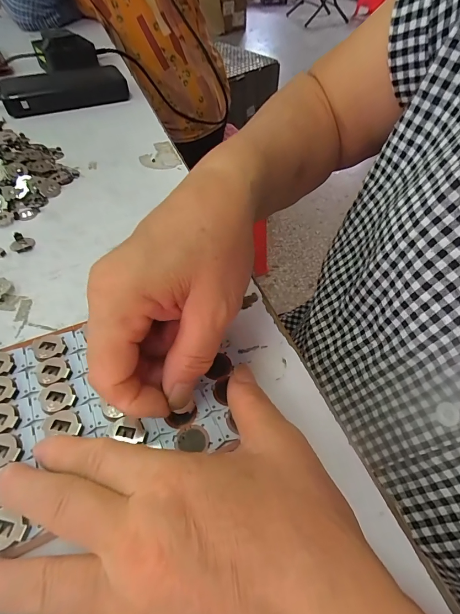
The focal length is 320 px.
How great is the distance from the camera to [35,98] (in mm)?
404

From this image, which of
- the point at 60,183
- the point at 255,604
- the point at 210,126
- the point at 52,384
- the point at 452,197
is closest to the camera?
the point at 255,604

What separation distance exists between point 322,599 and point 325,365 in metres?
0.165

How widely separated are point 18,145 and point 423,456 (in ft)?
1.451

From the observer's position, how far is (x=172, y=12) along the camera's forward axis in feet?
2.298

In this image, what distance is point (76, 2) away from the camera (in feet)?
2.159

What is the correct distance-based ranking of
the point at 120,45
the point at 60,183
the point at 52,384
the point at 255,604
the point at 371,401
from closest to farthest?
the point at 255,604, the point at 52,384, the point at 371,401, the point at 60,183, the point at 120,45

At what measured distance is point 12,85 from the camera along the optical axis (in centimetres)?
40.2

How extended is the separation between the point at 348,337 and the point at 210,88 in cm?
81.7

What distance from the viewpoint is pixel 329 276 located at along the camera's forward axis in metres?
0.261

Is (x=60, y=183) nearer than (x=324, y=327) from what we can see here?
No

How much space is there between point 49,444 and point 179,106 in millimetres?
809

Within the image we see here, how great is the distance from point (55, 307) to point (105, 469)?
137mm

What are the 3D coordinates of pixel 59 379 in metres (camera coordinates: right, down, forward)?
(-0.099, 0.043, 0.185)

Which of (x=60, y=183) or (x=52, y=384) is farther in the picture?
(x=60, y=183)

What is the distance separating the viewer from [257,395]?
0.165 meters

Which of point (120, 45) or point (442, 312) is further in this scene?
point (120, 45)

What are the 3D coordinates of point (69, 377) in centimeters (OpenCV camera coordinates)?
(-9.5, 4.2, 18.9)

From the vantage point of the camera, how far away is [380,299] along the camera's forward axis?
20.3 cm

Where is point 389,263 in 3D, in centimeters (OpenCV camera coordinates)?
(9.5, -2.5, 19.3)

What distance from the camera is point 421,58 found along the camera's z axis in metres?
0.203

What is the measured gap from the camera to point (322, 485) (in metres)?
0.118

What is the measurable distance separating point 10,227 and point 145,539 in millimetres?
277
